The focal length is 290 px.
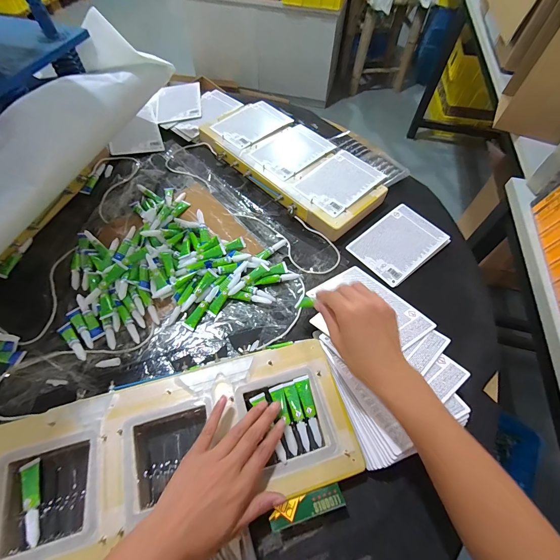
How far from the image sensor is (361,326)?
30.2 centimetres

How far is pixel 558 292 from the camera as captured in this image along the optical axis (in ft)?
1.66

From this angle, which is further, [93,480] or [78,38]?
[78,38]

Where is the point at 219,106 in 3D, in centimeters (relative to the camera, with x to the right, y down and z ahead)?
(-15.2, -43.7, 73.9)

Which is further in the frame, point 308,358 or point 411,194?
point 411,194

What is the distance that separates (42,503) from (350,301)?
39.5 cm

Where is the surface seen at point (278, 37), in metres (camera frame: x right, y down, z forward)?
(-0.012, -1.577, 1.907)

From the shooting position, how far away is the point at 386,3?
6.122 feet

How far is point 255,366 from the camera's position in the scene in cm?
39.8

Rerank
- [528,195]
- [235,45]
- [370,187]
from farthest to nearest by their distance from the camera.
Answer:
1. [235,45]
2. [528,195]
3. [370,187]

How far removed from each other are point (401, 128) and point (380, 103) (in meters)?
0.32

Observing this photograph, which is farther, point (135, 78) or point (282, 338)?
point (135, 78)

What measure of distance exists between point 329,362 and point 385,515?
184 millimetres

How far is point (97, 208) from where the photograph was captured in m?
0.58

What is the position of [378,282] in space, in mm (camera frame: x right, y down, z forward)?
(172, 4, 514)

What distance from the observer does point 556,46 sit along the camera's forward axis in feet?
2.05

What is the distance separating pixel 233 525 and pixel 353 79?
109.30 inches

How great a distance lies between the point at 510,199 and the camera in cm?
66.4

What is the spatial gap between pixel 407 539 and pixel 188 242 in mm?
507

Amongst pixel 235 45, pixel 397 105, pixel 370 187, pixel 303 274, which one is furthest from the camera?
pixel 397 105

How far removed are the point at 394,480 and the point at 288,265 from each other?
13.50 inches

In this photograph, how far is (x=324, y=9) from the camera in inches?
68.52

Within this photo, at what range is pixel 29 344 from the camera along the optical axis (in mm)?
434
